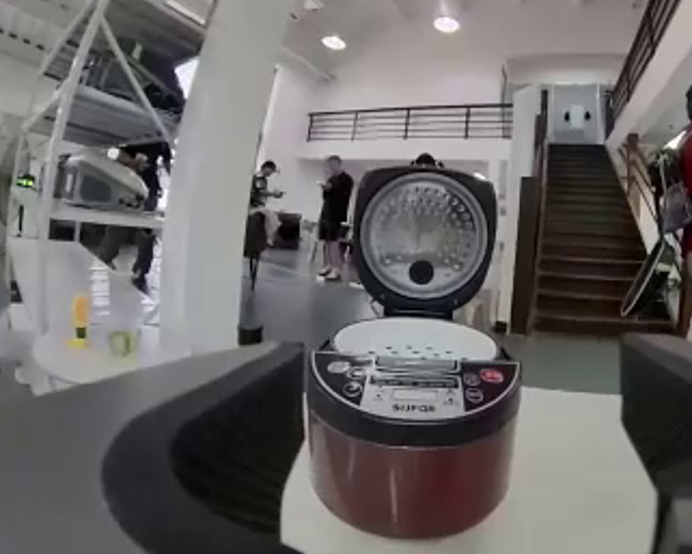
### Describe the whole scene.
An open rice cooker stands on a white surface in the foreground, with dark gripper parts on either side. Behind it is a bright, high-ceilinged room with a white pillar, metal shelving on the left and a staircase on the right. A few people are in the background, below a balcony with a black railing.

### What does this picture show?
A dark red and black rice cooker with its lid open sits on a white surface in a large, white-walled room.

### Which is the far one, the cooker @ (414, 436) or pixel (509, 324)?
pixel (509, 324)

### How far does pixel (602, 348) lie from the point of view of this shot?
approx. 195.1 centimetres

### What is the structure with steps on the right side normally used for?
Walking between floors

